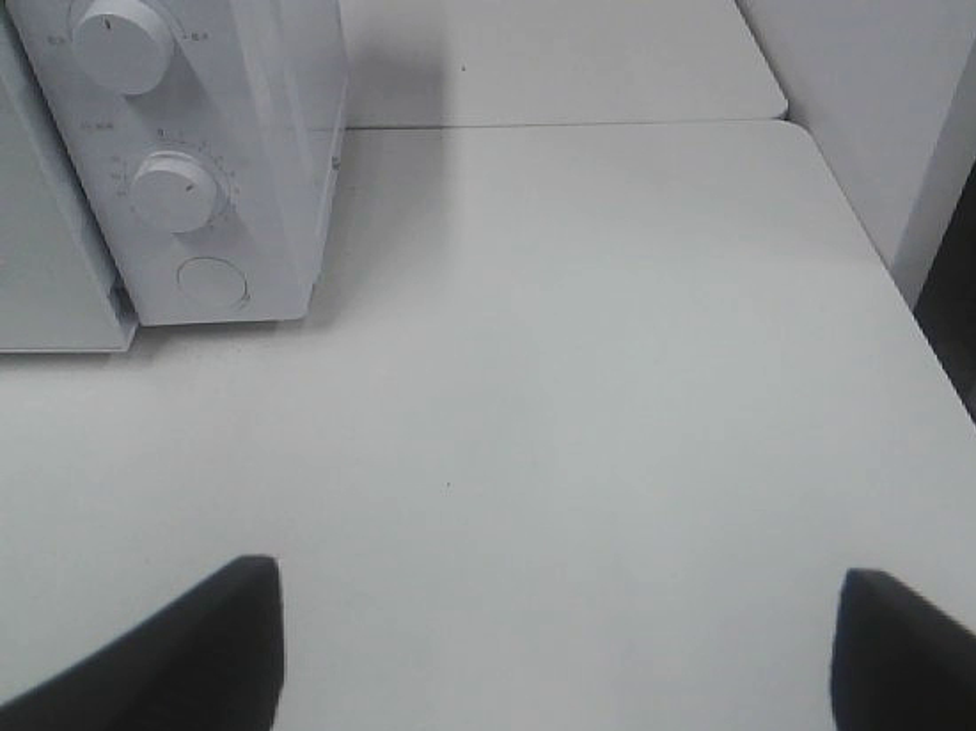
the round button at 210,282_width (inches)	1.4
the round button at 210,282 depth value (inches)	19.1
